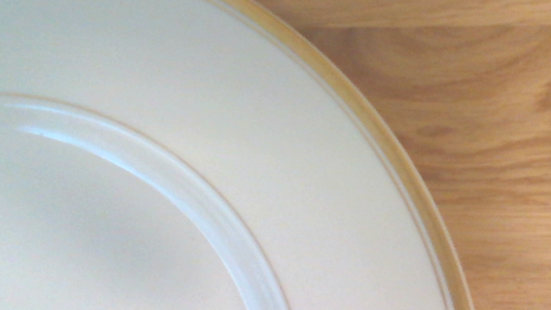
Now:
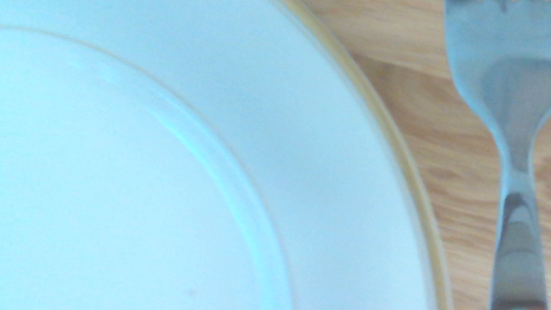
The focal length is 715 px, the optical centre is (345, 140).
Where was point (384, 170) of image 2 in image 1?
[360, 144]
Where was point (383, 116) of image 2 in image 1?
[345, 87]
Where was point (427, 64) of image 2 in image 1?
[393, 16]
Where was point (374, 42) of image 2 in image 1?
[330, 8]
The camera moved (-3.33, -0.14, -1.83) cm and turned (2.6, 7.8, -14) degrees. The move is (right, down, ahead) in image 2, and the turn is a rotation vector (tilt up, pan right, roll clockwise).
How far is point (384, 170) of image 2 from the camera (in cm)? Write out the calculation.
In image 1: (360, 144)
Lens distortion: small
Without the rotation = (360, 144) rotated by (-2.6, -7.8, 14) degrees = (258, 168)
Shift in x = 258 - 384 = -126 px
Pixels from centre = 258 - 345 = -87 px
Depth = (focal length · move right - pixels from centre · move ahead) / shift = (715 · (-3.33) - (-87) · (-1.83)) / (-126) = (-2380.95 - 159.21) / (-126) = -2540.16 / (-126) = 20.2 cm
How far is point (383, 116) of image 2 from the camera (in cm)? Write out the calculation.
In image 1: (345, 87)
Lens distortion: small
Without the rotation = (345, 87) rotated by (-2.6, -7.8, 14) degrees = (257, 109)
Shift in x = 257 - 383 = -126 px
Pixels from centre = 257 - 345 = -88 px
Depth = (focal length · move right - pixels from centre · move ahead) / shift = (715 · (-3.33) - (-88) · (-1.83)) / (-126) = (-2380.95 - 161.04) / (-126) = -2541.99 / (-126) = 20.2 cm
